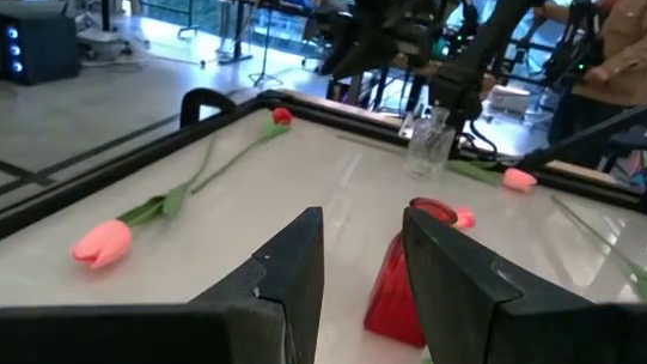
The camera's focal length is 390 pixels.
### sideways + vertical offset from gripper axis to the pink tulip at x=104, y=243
201 millimeters left, then 124 millimeters down

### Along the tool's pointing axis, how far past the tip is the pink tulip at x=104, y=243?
around 186 millimeters

